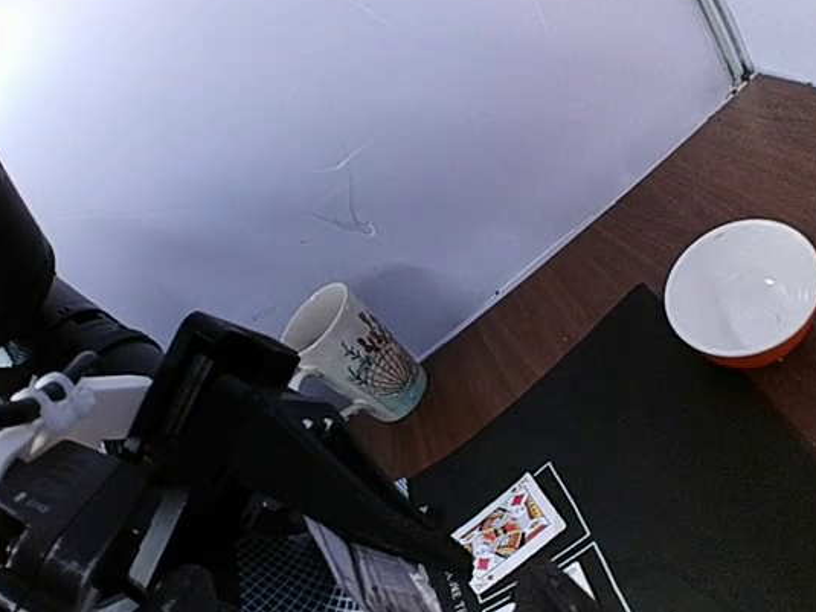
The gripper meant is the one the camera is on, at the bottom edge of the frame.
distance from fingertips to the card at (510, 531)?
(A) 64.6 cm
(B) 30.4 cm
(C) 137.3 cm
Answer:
(B) 30.4 cm
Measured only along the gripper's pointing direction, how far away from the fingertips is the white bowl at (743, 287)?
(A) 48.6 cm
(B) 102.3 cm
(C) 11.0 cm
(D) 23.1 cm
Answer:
(D) 23.1 cm
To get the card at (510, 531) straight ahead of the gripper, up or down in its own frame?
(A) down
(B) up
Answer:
(A) down
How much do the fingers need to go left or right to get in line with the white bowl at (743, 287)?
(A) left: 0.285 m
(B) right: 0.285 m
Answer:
(B) right: 0.285 m
